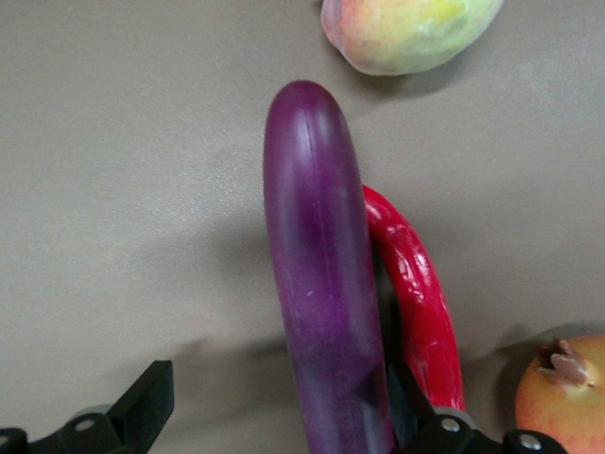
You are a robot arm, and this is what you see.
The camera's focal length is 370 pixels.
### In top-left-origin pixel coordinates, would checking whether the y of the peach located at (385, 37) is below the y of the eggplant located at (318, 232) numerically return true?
Yes

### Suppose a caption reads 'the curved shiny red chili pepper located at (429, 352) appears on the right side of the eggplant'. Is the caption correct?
Yes

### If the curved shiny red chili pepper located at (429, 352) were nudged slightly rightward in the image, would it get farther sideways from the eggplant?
Yes

